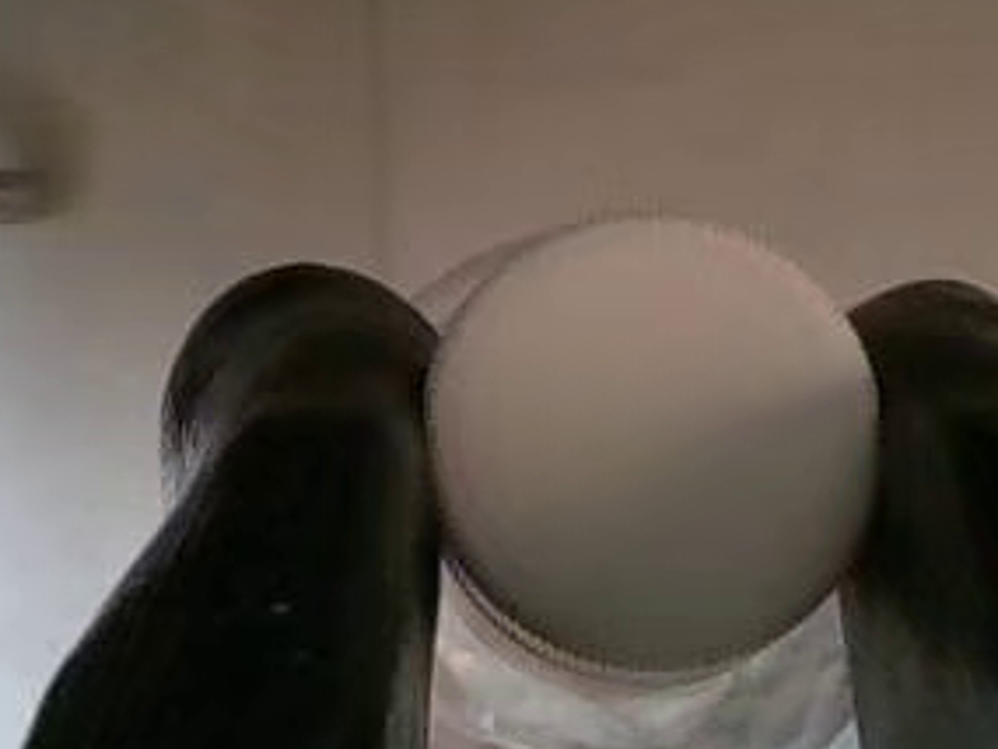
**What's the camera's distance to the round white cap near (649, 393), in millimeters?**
85

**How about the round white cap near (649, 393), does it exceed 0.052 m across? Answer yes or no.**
no

